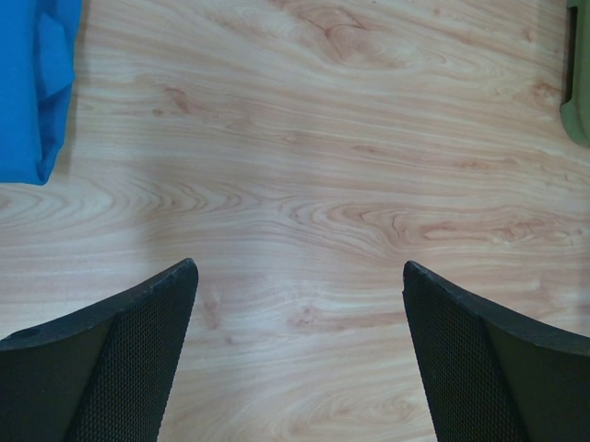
I need the actual distance from point 330,255 to point 446,316, not the on-screen one. Measure in millimeters. Reply in plain English. -> Approximately 250 mm.
How far is it from point 408,240 over to point 101,360? Measure in millimeters. Reply in plain English. -> I get 351 mm.
What depth does the camera see point 192,271 at? Measure in millimeters. Reply in plain English. -> About 147 mm from the camera.
Tell me how far into the scene point 101,360 sits, measured from the camera. Measure in millimeters. Reply in plain English. -> The camera is 80 mm from point 101,360.
Tell which is farther away: point 430,343 or point 330,255. Reply in plain English. -> It would be point 330,255.
Estimate how far from the lens point 408,240 is. Measure in millimeters. Reply in plain English. -> Estimated at 391 mm.
Please estimate how far point 436,32 lies from point 430,343. Measure in millimeters. Reply in plain English. -> Looks like 392 mm.
Range to point 436,32? Measure in millimeters. Reply in plain English. -> The depth is 397 mm.
